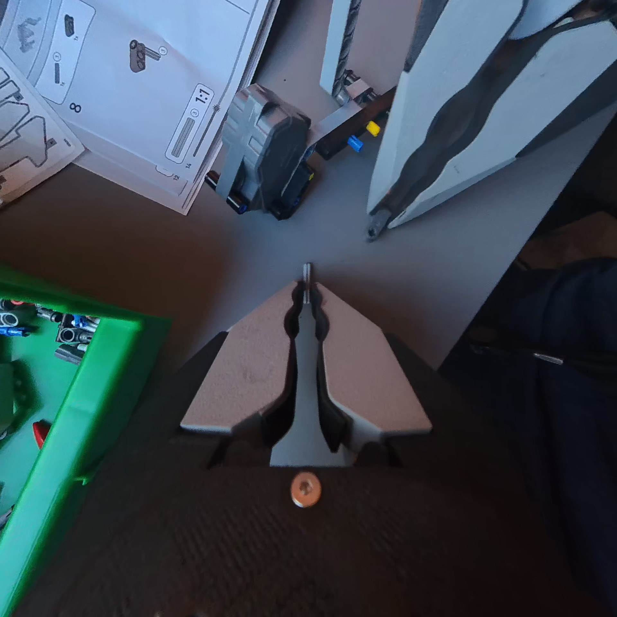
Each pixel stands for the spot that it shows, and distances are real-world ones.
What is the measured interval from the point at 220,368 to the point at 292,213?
108mm

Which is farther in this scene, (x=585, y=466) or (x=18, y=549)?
(x=585, y=466)

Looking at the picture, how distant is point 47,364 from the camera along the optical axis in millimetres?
139

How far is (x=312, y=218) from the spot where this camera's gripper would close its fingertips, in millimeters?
40

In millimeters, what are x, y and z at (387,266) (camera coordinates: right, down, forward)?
(49, -26, 162)

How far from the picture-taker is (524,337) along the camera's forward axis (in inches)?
7.99

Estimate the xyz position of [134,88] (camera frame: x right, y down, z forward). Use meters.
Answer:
(-0.098, -0.124, 0.146)

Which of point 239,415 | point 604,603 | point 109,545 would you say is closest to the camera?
point 109,545

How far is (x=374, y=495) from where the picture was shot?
4.9cm

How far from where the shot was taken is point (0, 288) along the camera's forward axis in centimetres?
5.7

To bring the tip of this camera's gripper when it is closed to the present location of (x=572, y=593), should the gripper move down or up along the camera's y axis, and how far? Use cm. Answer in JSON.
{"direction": "down", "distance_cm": 6.0}

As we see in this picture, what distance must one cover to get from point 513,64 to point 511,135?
2.5 centimetres

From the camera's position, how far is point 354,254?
160 millimetres

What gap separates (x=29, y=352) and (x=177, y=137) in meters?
0.143

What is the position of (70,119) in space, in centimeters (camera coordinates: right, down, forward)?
(-13.3, -10.6, 14.5)

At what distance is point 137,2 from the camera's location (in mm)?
141

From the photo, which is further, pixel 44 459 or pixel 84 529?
pixel 44 459

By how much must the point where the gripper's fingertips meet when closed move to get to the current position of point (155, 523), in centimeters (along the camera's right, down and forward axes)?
(-2.6, 5.3, -10.7)

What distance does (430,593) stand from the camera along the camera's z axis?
1.52 inches

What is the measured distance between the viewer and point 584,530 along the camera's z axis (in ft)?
0.459

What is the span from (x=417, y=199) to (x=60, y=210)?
19.5 centimetres

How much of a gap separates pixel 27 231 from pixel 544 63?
253mm

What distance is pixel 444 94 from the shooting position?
0.363 ft

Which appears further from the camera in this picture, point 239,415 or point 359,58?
point 359,58

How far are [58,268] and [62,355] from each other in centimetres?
5.0

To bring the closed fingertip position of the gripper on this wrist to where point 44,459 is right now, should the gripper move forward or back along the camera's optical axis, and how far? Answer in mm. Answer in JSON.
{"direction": "back", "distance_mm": 61}

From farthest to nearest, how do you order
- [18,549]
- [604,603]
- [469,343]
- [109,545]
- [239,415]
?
1. [469,343]
2. [604,603]
3. [18,549]
4. [239,415]
5. [109,545]
